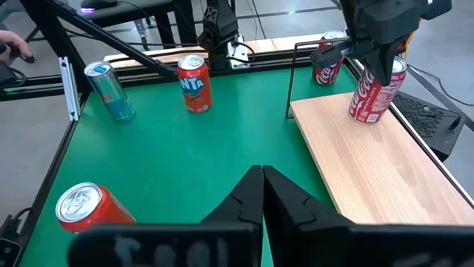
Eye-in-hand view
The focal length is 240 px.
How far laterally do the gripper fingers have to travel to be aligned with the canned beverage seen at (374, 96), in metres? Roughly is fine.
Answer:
right by 0.23 m
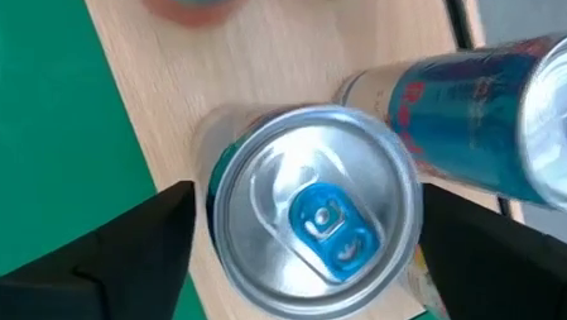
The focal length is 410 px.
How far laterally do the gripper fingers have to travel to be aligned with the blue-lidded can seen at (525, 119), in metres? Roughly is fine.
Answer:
right by 0.06 m
